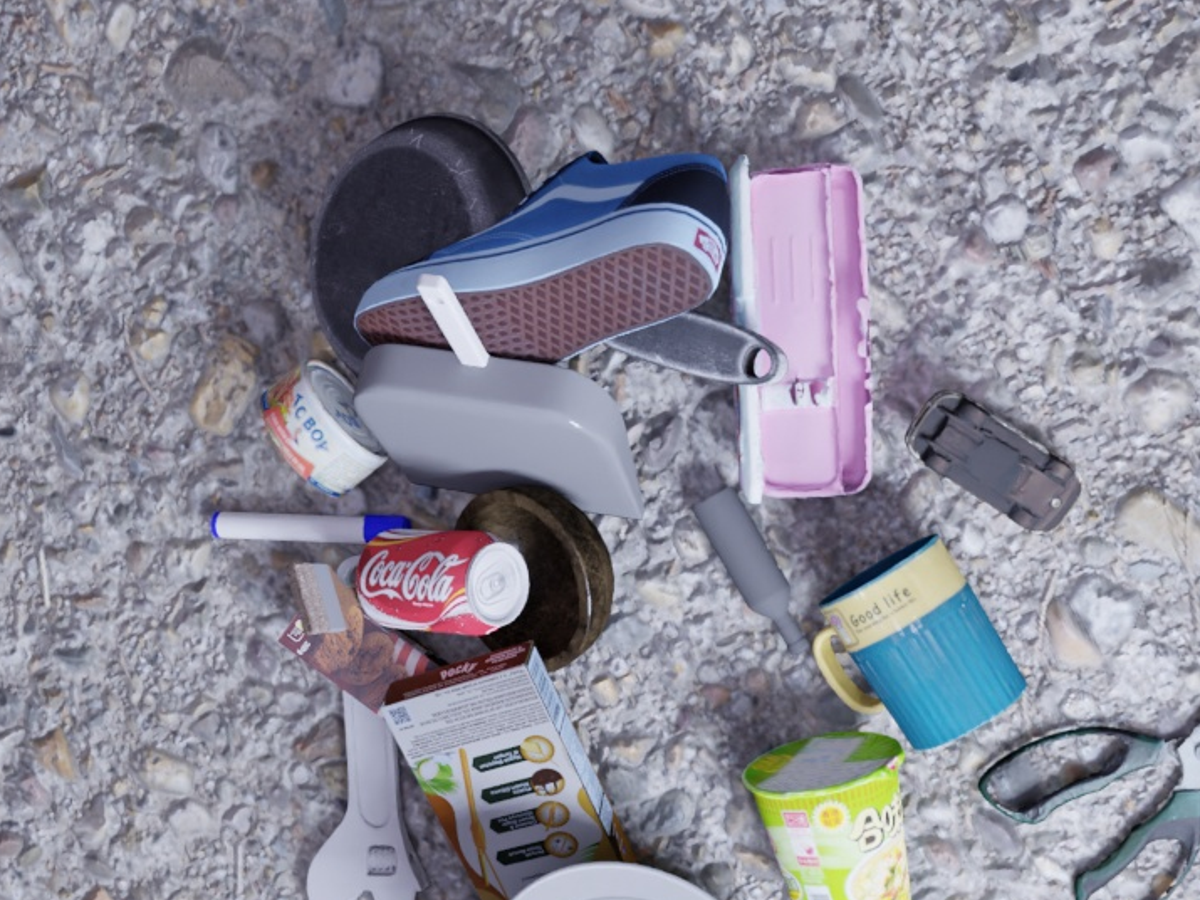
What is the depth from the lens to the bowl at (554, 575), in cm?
98.8
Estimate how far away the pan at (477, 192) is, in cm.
93.3
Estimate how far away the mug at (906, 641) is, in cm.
93.4
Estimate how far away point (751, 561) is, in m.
0.956
